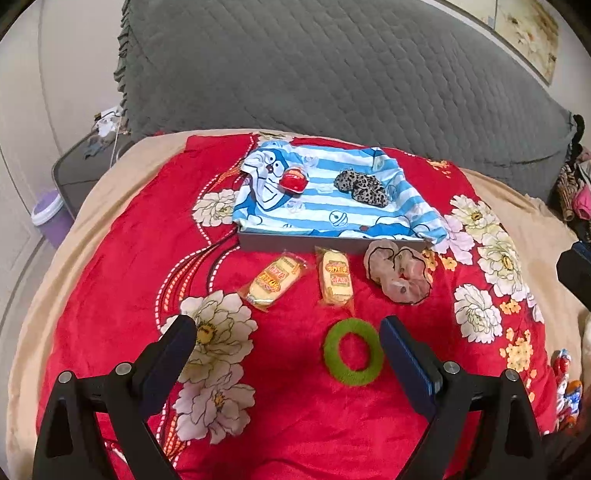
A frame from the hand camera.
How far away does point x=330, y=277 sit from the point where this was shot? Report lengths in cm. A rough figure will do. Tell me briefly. From the lens, point x=330, y=277 is about 31 cm away.
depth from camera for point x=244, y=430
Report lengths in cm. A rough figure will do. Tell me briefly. The z-distance from the camera to point x=244, y=430 is 18 cm.
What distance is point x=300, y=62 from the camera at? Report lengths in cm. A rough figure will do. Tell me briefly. The camera sees point x=300, y=62 at a depth of 56 cm.
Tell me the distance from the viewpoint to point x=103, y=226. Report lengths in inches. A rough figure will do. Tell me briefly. The camera is separated from point x=103, y=226 by 13 in.
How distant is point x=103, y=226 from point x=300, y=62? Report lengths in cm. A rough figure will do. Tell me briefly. The 3D distance between point x=300, y=62 and point x=103, y=226 comes to 65 cm.
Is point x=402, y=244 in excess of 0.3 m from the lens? Yes.
